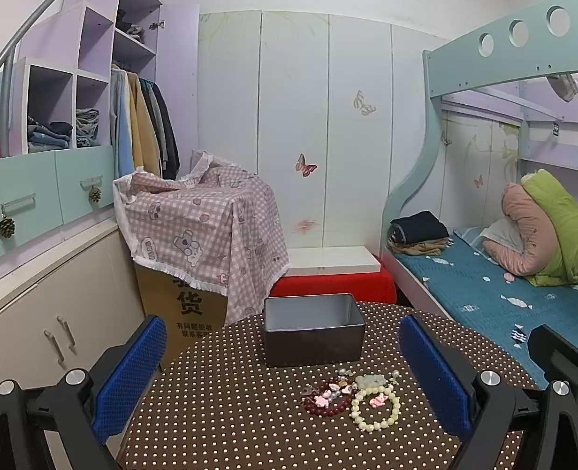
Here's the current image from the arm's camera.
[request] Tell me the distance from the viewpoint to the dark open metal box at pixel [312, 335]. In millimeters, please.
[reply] About 381 mm.
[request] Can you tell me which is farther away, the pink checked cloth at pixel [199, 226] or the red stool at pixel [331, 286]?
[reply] The red stool.
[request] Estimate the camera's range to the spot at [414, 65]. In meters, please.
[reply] About 1.486 m.
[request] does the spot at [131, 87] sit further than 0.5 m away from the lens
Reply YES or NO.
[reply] YES.
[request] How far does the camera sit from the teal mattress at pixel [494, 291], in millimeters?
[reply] About 1084 mm.
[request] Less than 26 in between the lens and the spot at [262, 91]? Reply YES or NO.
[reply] NO.
